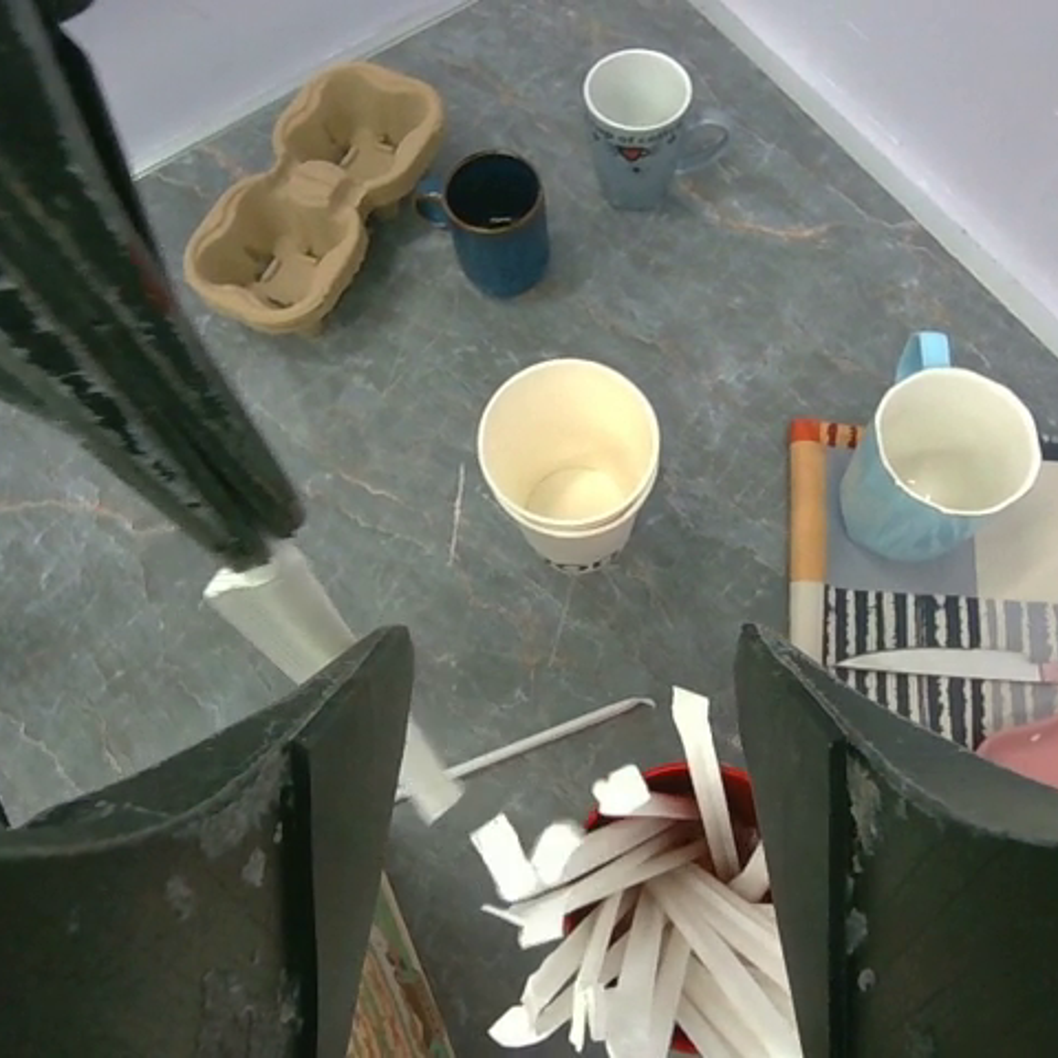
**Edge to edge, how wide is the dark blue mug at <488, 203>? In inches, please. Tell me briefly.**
Maybe 2.6 inches.

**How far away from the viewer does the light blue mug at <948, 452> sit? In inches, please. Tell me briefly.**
19.3 inches, roughly.

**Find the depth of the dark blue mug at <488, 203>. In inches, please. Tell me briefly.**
22.2 inches or so.

